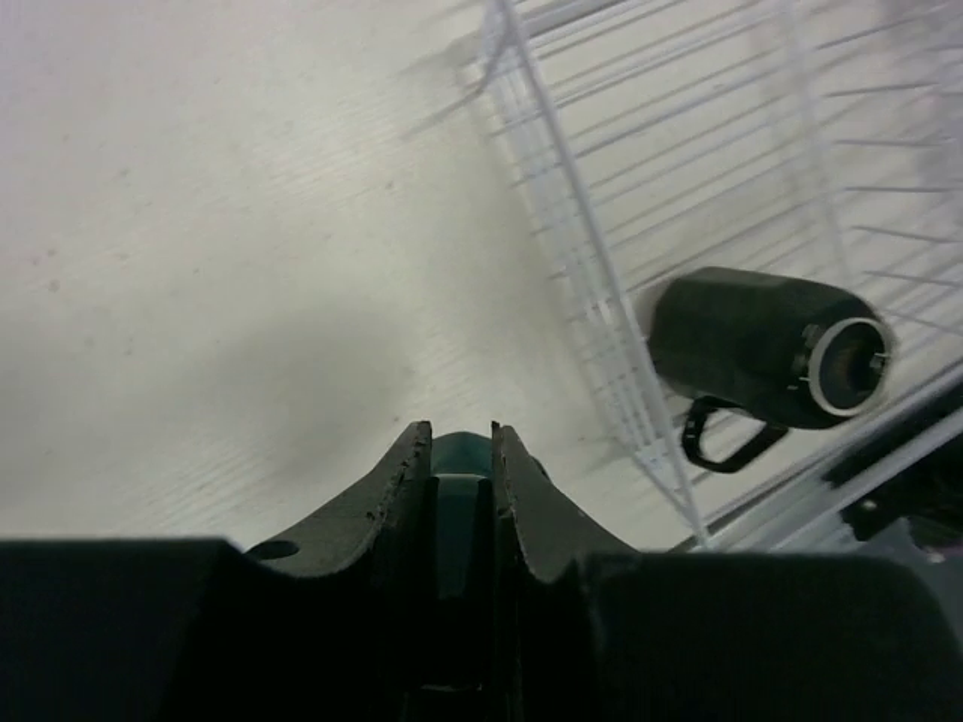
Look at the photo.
Q: The black handled mug: how wide?
(A) 0.119 metres
(B) 0.238 metres
(C) 0.476 metres
A: A
Q: Which has the lower depth value, the dish rack or the black handled mug?
(A) the dish rack
(B) the black handled mug
A: B
Q: Could you work out the distance between the black handled mug seen at (787, 352) and the dish rack seen at (774, 136)?
(A) 0.200 metres
(B) 0.287 metres
(C) 0.139 metres
A: A
